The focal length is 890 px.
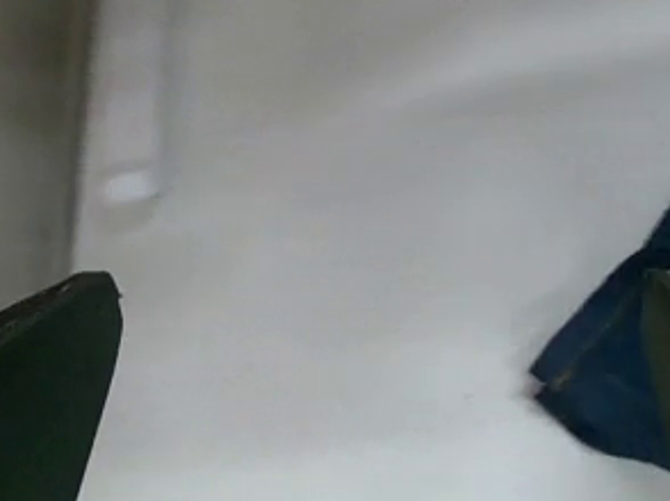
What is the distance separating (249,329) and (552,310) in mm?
139

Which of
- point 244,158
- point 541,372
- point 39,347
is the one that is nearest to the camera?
point 39,347

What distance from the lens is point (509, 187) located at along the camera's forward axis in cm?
40.2

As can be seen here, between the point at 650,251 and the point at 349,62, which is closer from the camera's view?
the point at 650,251

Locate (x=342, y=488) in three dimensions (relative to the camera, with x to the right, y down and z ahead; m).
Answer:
(0.004, 0.099, 0.380)

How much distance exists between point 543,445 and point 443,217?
11.1 cm

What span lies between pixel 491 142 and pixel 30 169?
0.866 feet

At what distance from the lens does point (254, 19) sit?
1.580ft

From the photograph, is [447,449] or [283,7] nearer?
[447,449]

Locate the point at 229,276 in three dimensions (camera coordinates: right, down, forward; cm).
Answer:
(-5.0, 1.2, 43.2)

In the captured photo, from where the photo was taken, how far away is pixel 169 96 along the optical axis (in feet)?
1.577

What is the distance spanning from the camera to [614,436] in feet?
1.145

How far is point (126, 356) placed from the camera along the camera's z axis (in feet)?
1.426

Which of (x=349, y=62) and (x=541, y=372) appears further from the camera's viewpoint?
(x=349, y=62)

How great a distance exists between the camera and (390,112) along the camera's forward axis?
0.435 meters

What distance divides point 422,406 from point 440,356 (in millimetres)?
23

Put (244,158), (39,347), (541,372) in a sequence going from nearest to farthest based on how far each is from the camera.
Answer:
1. (39,347)
2. (541,372)
3. (244,158)

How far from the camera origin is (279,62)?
46.6 centimetres

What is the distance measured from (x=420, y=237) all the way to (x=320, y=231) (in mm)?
49

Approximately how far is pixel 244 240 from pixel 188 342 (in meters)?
0.055

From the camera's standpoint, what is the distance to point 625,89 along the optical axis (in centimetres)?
40.0

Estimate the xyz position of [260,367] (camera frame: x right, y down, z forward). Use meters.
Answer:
(-0.033, 0.052, 0.410)

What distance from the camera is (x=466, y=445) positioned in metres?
0.369
